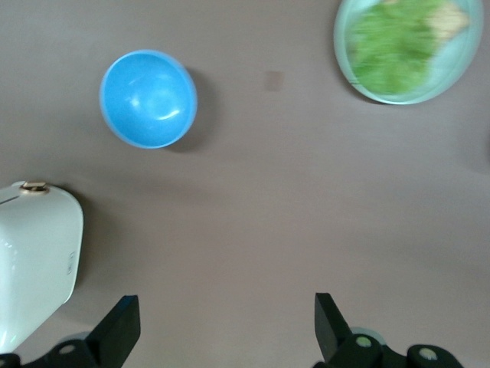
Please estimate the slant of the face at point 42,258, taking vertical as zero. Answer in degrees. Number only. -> 1
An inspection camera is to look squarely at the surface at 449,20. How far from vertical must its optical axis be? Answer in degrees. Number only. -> 9
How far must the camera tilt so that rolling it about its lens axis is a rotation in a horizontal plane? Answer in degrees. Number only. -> 14
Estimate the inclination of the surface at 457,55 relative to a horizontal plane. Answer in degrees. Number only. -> 24
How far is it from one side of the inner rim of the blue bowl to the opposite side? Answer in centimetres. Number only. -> 12.4
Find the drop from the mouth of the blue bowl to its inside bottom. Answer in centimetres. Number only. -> 4.8
